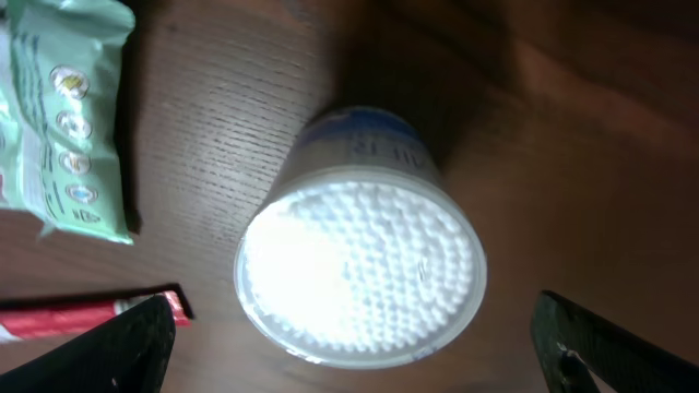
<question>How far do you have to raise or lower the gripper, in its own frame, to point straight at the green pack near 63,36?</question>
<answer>70 millimeters up</answer>
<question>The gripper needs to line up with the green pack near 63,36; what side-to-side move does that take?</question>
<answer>103 millimeters to the left</answer>
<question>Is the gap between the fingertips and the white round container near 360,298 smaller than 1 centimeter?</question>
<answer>Nope</answer>
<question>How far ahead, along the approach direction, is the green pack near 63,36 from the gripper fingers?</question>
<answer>68 millimeters</answer>
